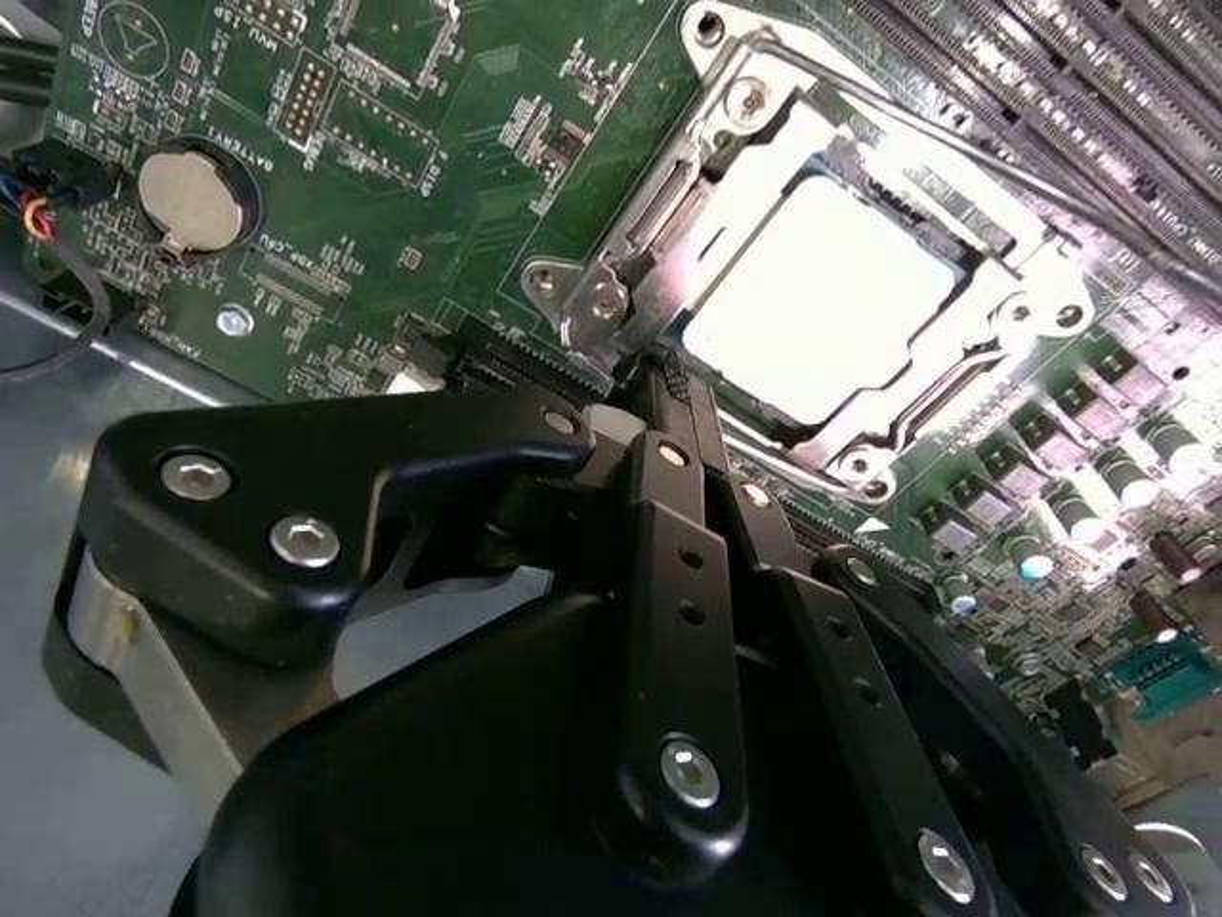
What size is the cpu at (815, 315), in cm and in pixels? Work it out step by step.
Real size ≈ 4.3 cm
Edges: (759, 395), (885, 218)
Size in pixels = √((885 − 759)² + (395 − 218)²) = 217 px
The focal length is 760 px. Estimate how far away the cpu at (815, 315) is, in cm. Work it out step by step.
Distance from the camera = focal length × real size ÷ size in pixels = 760 × 4.3 ÷ 217 = 15.1 cm
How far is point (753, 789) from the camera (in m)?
0.075
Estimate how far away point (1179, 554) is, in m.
0.185
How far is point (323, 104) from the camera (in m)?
0.141
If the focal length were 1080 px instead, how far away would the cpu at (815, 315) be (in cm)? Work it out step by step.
Distance from the camera = focal length × real size ÷ size in pixels = 1080 × 4.3 ÷ 217 = 21.4 cm
